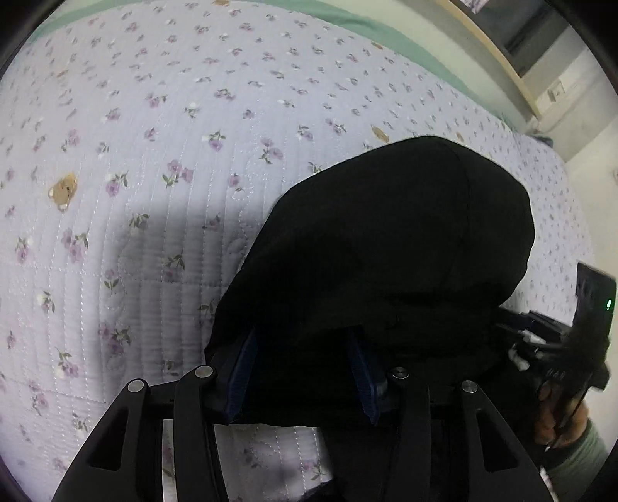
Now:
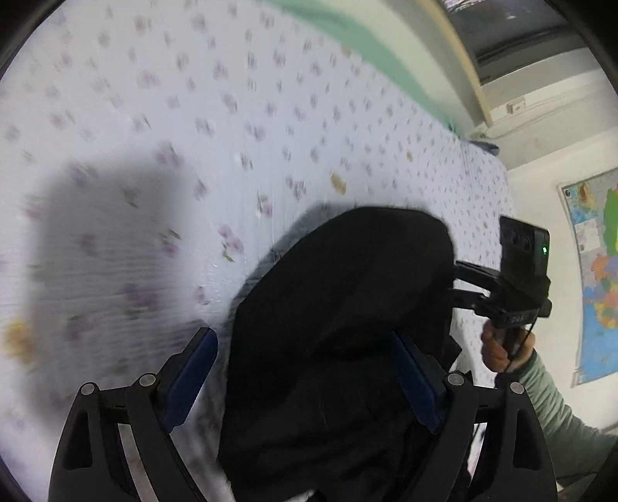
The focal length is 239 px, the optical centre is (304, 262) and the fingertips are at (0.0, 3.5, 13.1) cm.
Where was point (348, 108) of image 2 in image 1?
[388, 88]
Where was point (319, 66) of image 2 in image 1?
[355, 57]
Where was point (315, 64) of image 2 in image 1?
[352, 55]
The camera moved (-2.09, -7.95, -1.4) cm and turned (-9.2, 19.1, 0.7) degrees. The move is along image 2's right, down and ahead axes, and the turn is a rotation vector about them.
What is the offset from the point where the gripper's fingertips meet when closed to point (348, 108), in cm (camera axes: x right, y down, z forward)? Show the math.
In image 1: (388, 88)
Lens distortion: too large to triangulate
Depth by eye ≈ 22.1 cm
Right of the camera ≈ 4.9 cm
Down from the camera ≈ -17.2 cm
From the fingertips = (right, down, depth) - fingertips = (4.9, -17.2, 22.1) - (0.0, 3.5, 13.1) = (4.9, -20.7, 9.0) cm
Between the fingers? no
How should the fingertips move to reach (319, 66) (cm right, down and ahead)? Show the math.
In image 1: (355, 57)
Lens distortion: too large to triangulate
Depth by eye ≈ 18.8 cm
Right of the camera ≈ 1.6 cm
Down from the camera ≈ -20.7 cm
From the fingertips = (right, down, depth) - fingertips = (1.6, -20.7, 18.8) - (0.0, 3.5, 13.1) = (1.6, -24.2, 5.7) cm
Between the fingers? no
